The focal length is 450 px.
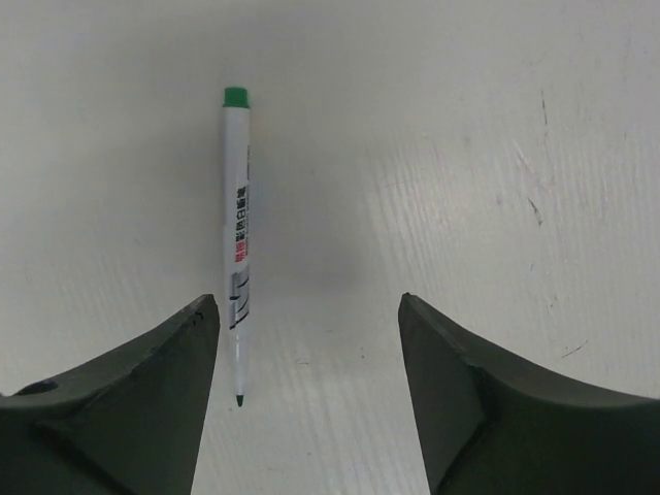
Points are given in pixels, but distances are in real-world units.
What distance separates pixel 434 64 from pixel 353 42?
1.34 inches

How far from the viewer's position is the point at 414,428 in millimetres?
211

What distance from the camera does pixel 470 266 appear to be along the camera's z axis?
198 mm

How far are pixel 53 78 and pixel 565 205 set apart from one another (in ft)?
0.718

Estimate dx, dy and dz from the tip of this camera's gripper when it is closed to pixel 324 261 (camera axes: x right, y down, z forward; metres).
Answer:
(0.004, -0.013, 0.044)

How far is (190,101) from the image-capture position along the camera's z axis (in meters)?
0.178

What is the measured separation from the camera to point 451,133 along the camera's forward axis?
18.6 cm

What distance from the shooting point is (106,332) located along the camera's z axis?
0.634ft

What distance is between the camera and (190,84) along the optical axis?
176 millimetres

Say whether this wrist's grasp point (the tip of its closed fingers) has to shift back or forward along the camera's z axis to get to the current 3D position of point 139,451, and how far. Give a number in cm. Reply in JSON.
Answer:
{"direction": "back", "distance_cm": 7.0}

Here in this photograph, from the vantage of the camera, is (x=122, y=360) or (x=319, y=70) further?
(x=319, y=70)

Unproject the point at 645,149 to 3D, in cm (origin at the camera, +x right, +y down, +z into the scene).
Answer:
(13.4, -4.2, 19.3)

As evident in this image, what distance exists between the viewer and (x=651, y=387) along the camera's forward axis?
21.4 cm

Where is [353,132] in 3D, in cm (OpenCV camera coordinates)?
(0.9, -4.7, 18.4)

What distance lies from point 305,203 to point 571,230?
11.7 centimetres

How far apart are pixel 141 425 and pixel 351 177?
131 mm

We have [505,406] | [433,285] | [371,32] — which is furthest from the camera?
[433,285]

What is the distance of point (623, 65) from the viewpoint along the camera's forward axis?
0.186m

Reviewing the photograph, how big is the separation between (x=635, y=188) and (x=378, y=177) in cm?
11.2

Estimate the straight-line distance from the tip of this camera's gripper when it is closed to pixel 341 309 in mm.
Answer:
51

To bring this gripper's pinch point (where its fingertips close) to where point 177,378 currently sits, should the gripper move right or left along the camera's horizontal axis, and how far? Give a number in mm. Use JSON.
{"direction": "left", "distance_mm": 29}

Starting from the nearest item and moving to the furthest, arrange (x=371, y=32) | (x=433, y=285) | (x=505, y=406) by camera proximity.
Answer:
1. (x=505, y=406)
2. (x=371, y=32)
3. (x=433, y=285)

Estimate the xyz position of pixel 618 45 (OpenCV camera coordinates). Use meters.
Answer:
(0.117, -0.082, 0.184)

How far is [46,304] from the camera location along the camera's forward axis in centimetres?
18.9

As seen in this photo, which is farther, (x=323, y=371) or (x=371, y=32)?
(x=323, y=371)

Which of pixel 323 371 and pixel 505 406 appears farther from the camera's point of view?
pixel 323 371
